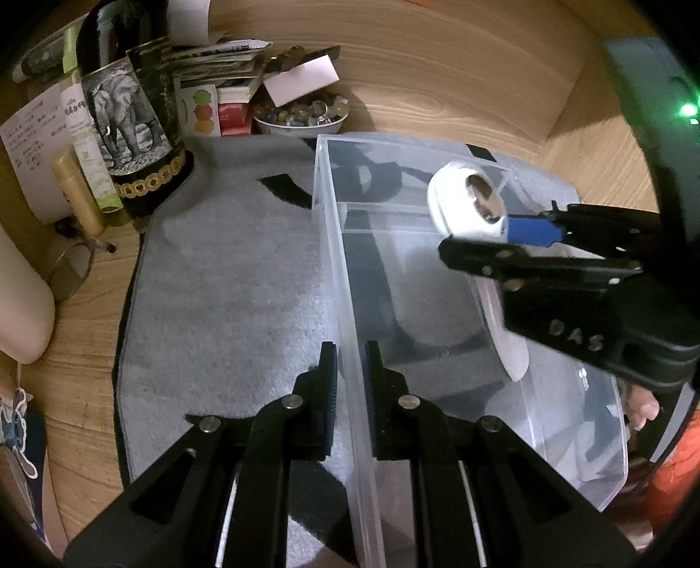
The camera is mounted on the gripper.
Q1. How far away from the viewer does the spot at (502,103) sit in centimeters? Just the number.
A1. 32.0

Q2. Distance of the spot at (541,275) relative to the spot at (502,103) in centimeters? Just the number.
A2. 41.8

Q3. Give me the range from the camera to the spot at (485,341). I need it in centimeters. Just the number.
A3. 18.1

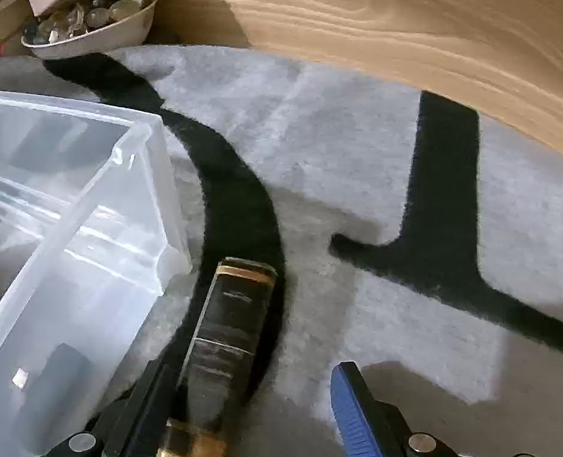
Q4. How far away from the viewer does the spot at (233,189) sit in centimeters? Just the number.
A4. 17.7

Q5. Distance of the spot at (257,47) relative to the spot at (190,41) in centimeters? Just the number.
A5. 5.9

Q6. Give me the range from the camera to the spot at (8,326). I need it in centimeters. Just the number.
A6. 5.9

